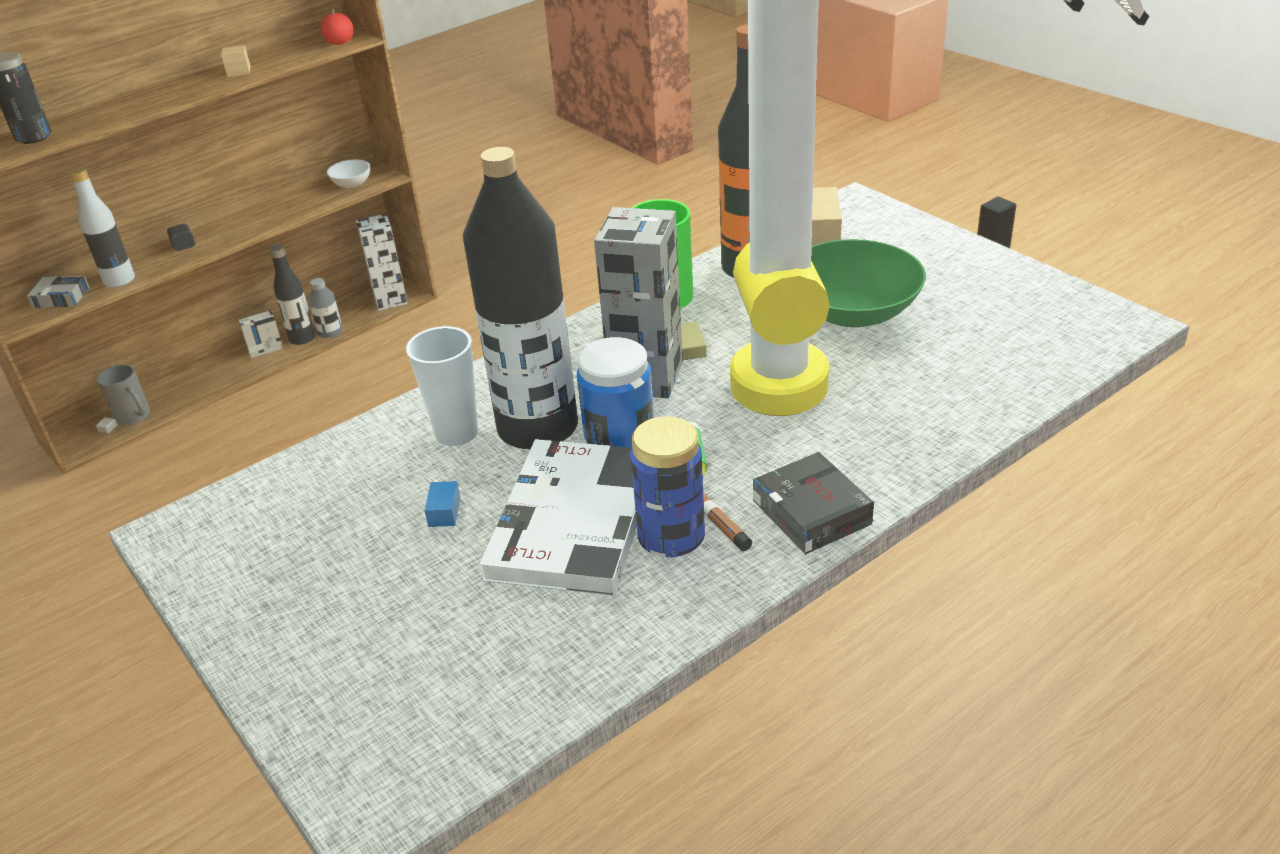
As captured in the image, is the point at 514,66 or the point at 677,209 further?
the point at 514,66

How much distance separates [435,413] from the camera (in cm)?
121.6

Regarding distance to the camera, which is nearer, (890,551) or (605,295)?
(605,295)

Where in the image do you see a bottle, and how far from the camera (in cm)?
(520, 307), 112.5 cm

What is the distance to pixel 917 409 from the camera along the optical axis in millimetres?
1243

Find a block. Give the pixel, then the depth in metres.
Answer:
(692, 341), 1.340 metres

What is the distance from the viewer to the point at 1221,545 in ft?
6.536

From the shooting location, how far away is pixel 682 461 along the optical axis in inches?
40.23

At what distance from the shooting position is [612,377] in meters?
1.153

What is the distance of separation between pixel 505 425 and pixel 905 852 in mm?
837

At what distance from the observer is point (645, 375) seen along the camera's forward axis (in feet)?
3.865

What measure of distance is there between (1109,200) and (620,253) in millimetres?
2167

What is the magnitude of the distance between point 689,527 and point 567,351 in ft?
0.793

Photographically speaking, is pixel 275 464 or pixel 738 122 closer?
pixel 275 464

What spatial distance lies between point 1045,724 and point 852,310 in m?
0.790

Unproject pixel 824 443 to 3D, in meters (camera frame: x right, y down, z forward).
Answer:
(0.189, 0.017, 1.209)

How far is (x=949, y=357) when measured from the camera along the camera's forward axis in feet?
4.308

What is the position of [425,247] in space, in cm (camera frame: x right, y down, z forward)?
(-49.0, -41.0, 269.9)

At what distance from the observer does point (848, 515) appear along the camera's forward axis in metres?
1.083
